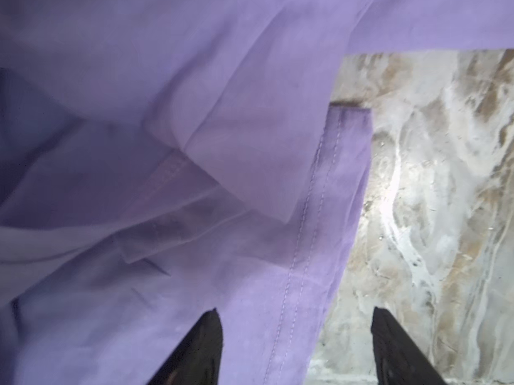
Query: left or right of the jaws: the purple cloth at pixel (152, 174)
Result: Left.
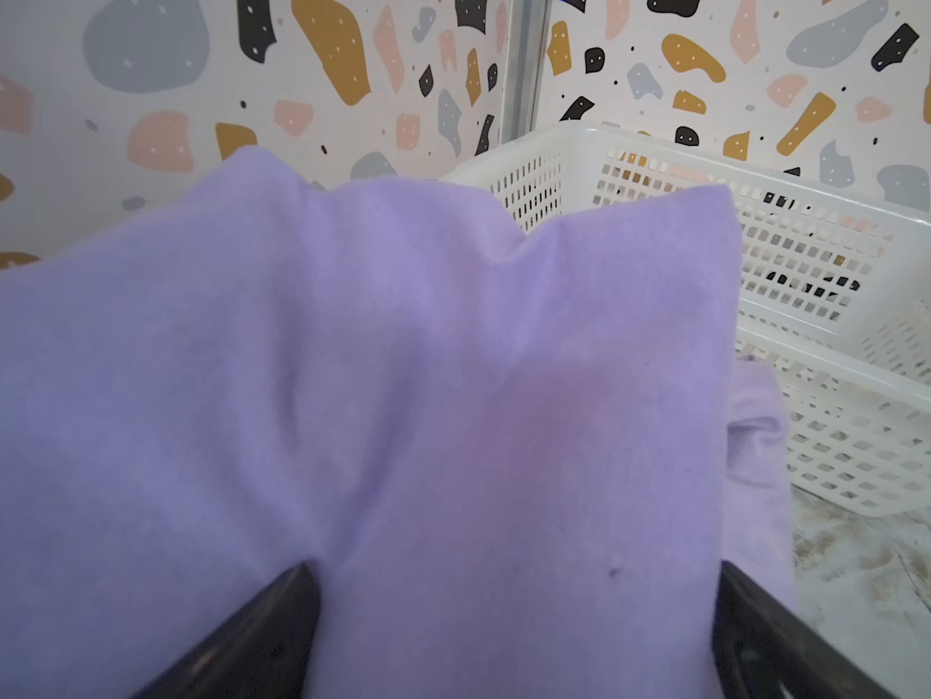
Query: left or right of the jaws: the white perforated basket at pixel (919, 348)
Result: Right.
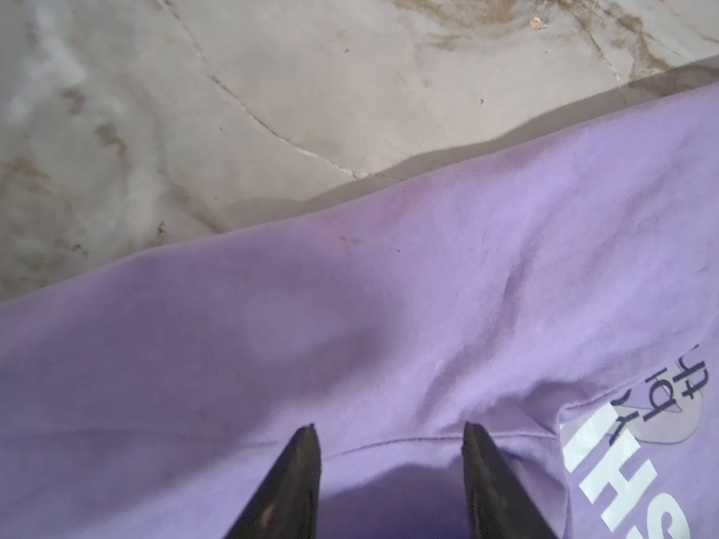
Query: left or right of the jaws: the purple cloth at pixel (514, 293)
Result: Right.
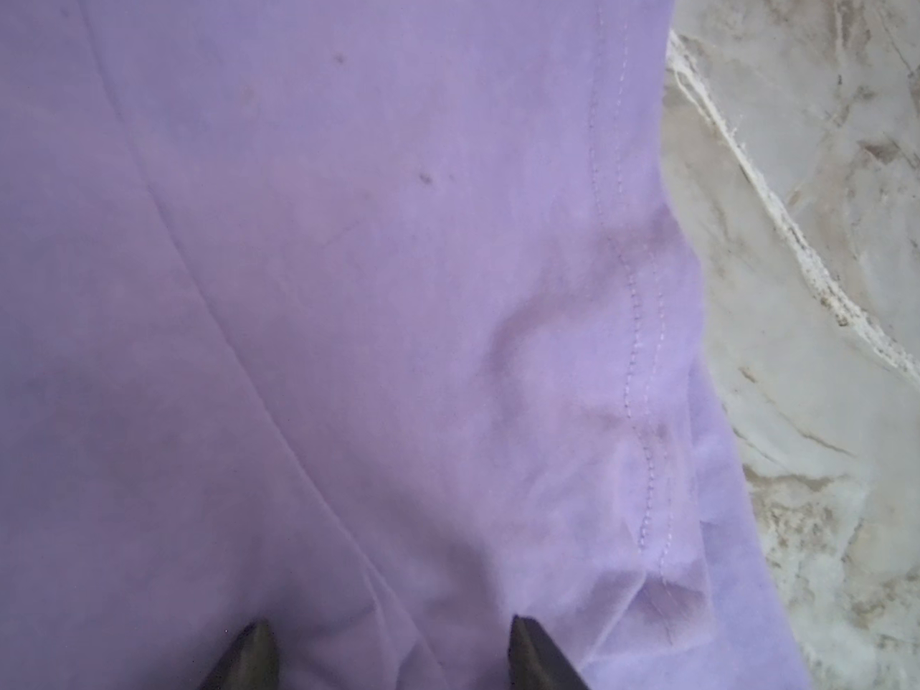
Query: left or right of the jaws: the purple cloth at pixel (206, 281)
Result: Left.
